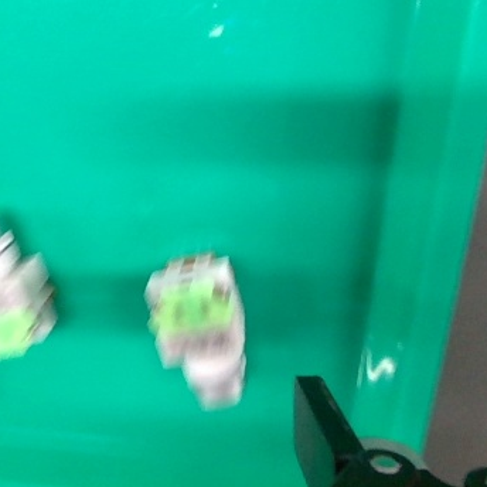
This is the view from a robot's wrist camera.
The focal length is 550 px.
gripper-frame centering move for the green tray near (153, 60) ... right by 3mm, up by 117mm
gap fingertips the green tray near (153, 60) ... 139mm
